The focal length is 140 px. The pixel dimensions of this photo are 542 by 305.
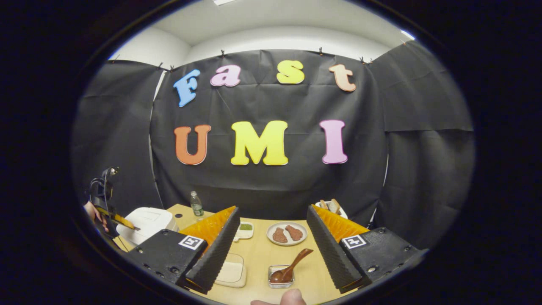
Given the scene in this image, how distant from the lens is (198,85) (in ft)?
2.650

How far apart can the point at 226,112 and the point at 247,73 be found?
0.385 metres

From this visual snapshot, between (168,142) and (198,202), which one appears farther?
(168,142)

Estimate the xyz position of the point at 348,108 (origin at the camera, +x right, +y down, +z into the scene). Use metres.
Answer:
(0.540, -0.373, 0.803)

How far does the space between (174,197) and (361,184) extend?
1438mm

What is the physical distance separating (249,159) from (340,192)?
66.2cm

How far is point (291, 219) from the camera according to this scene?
82.9 cm

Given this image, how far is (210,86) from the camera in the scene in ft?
2.666

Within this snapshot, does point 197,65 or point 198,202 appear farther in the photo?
point 197,65

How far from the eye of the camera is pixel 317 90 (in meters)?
0.824

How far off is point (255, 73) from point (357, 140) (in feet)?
2.971

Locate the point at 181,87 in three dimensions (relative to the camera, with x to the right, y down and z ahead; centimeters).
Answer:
(-74.8, -62.7, 79.4)

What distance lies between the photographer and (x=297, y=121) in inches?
32.98

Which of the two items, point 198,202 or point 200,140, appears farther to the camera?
point 200,140

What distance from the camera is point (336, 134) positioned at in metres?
0.806

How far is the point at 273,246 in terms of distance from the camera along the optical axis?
47.9cm

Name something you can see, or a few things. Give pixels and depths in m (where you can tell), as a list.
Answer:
- cooker (145, 222)
- wooden table (258, 253): 0.427 m
- metal chopstick holder (280, 277)
- wooden spoon (292, 264)

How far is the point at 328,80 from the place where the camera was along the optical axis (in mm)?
819
